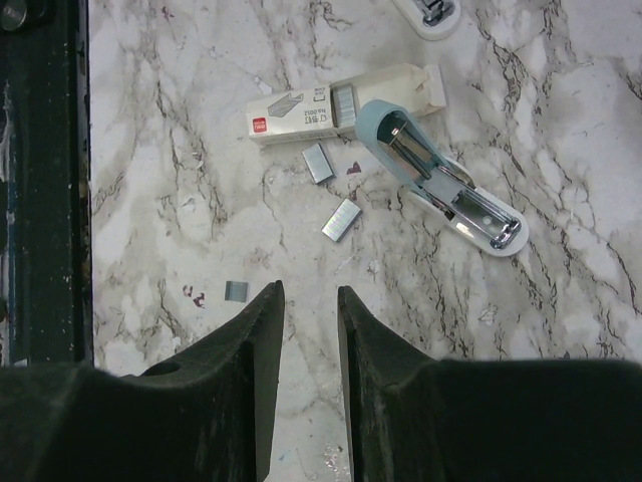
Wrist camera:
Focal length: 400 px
(1) How far is the white box at pixel <322, 110> from my fingertips? (in cm) No need to be exact.
Solution: 13 cm
